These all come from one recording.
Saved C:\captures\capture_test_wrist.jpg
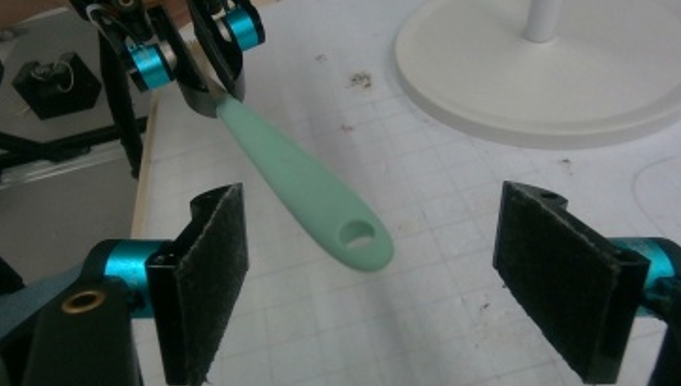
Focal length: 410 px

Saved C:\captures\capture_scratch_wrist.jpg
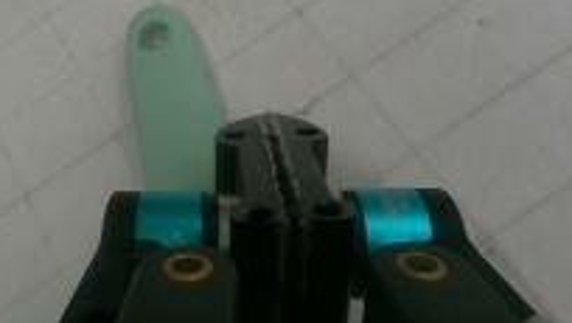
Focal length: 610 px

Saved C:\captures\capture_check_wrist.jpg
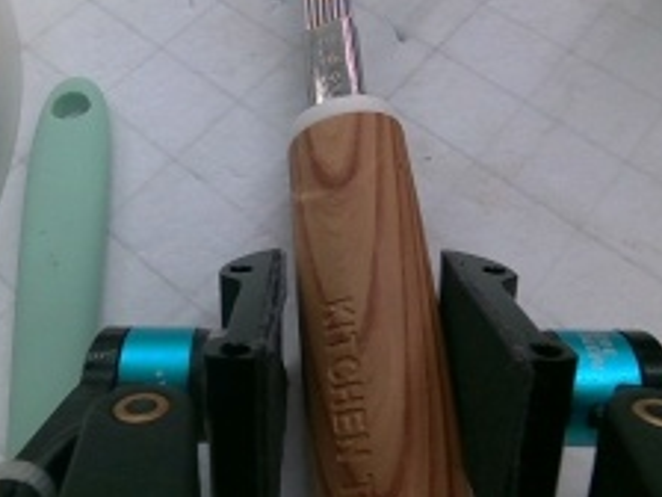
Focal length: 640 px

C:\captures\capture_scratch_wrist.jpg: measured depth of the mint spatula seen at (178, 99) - 126 mm
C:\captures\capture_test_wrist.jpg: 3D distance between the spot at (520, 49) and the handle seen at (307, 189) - 255 mm
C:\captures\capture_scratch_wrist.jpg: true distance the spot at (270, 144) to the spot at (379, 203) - 20 mm
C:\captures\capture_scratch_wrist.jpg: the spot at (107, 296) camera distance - 69 mm
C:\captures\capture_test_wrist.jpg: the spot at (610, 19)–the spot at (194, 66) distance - 301 mm
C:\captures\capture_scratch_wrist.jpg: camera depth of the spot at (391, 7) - 128 mm
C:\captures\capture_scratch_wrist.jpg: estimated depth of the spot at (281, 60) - 127 mm
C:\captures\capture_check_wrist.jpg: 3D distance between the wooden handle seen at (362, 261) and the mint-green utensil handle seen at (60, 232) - 60 mm
